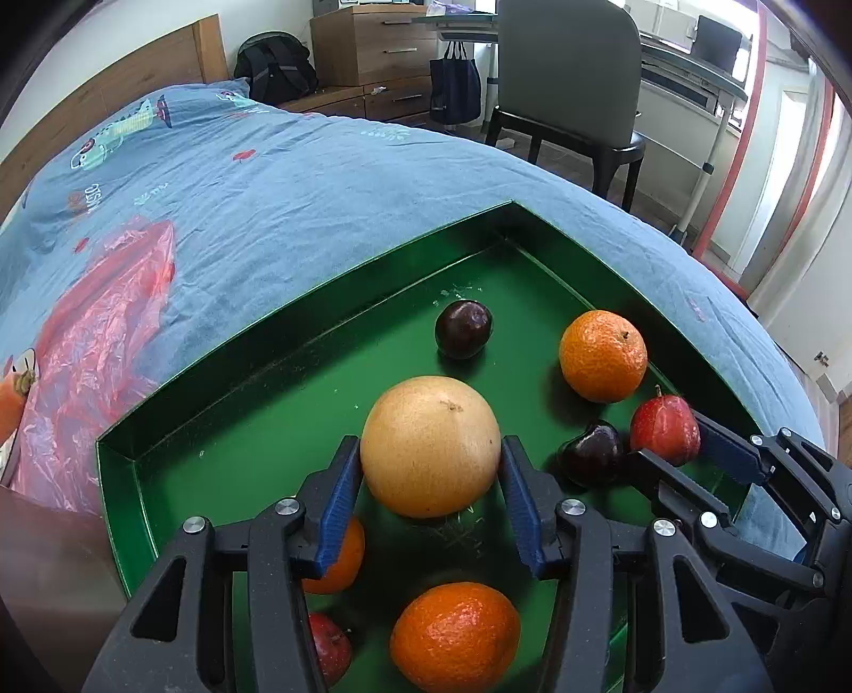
Query: If you ran np.flipud on the photo, which side would the green tray @ (x=224, y=395) appear on, left or right?
Result: left
Query: Which way, left or right, should you tell someone standing in front of the camera and facing it to turn so the green tray @ (x=224, y=395) is straight ahead?
Result: right
